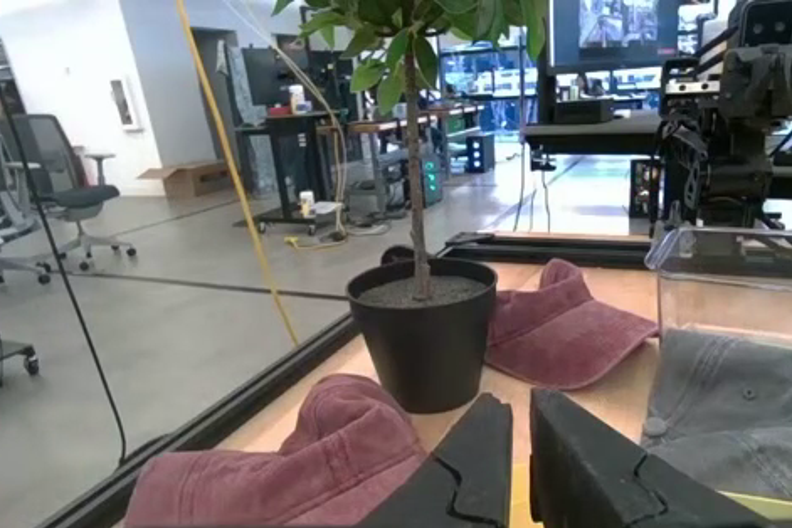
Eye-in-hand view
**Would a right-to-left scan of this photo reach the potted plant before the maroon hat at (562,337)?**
no

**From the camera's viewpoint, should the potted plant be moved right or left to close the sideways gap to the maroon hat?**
right

